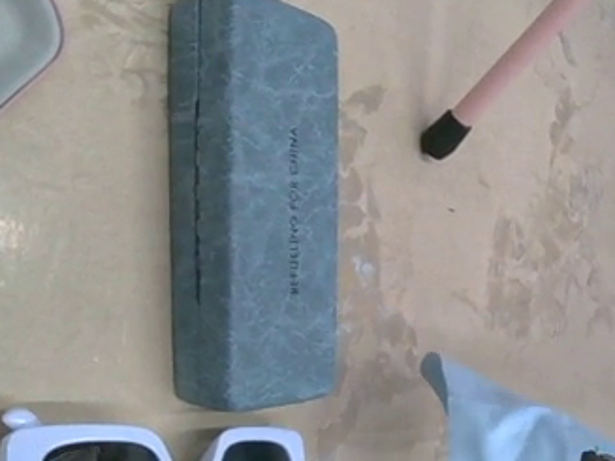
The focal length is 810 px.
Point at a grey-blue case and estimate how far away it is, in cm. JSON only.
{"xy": [254, 189], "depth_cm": 30.7}
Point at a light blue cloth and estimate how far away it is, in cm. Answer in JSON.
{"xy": [520, 443], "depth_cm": 35.6}
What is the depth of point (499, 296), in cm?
55.6
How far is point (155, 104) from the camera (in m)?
0.309
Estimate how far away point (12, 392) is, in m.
0.267
